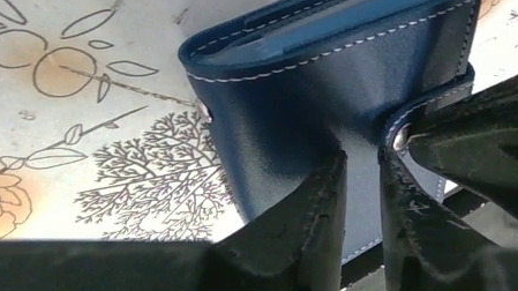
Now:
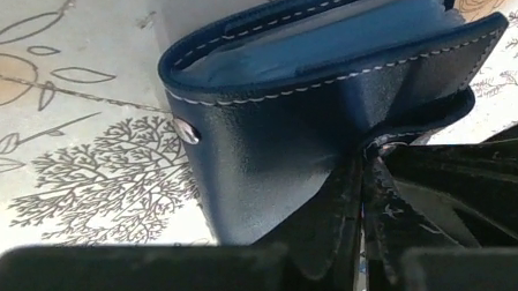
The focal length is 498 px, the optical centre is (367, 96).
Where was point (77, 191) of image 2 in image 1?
[131, 188]
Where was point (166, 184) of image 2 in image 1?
[208, 185]
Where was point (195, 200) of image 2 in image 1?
[233, 203]
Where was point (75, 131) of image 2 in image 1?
[127, 124]
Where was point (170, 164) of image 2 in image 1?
[210, 164]
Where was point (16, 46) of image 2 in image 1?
[80, 40]
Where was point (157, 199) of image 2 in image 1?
[201, 202]
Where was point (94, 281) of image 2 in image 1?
on the gripper
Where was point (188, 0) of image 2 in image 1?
out of view
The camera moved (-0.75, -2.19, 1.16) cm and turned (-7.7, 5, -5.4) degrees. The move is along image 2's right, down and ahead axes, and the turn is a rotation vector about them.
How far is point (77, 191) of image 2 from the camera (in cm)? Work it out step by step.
In image 1: (131, 188)
Lens distortion: small
With the camera's turn undone = (131, 188) rotated by (7.7, -5, 5.4) degrees = (74, 97)
Shift in y = 97 - 191 = -94 px
Pixels from centre = 97 - 96 = 1 px
Depth = (focal length × move down - pixels from centre × move ahead) / shift = (498 × (-2.19) - 1 × 1.16) / (-94) = (-1090.62 - 1.16) / (-94) = -1091.78 / (-94) = 11.6 cm
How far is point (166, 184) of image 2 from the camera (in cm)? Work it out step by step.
In image 1: (208, 185)
Lens distortion: small
With the camera's turn undone = (208, 185) rotated by (7.7, -5, 5.4) degrees = (156, 101)
Shift in y = 101 - 184 = -83 px
Pixels from centre = 101 - 96 = 5 px
Depth = (focal length × move down - pixels from centre × move ahead) / shift = (498 × (-2.19) - 5 × 1.16) / (-83) = (-1090.62 - 5.8) / (-83) = -1096.42 / (-83) = 13.2 cm
